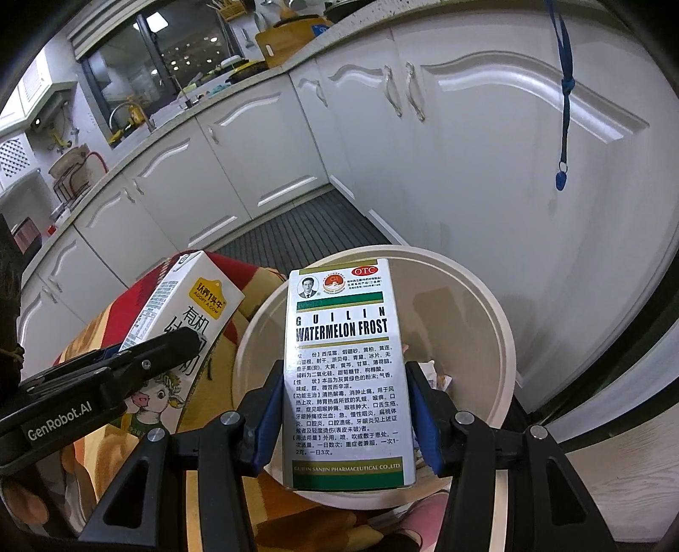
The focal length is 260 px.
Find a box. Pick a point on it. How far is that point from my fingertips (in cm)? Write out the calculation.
Where the fingertips would meet: at (343, 373), depth ≈ 12.9 cm
Box: at (347, 434), depth ≈ 8.7 cm
Forward = object depth − fingertip depth = 8.7 − 12.9 = -4.2 cm
Right of the fingertips ≈ 0.1 cm
Down from the fingertips ≈ 1.2 cm
Straight-line distance = √(forward² + right² + down²) = √((-4.2)² + 0.1² + 1.2²) = 4.4 cm
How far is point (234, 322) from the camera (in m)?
0.302
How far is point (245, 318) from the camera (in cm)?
36.0
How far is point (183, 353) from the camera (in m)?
0.122
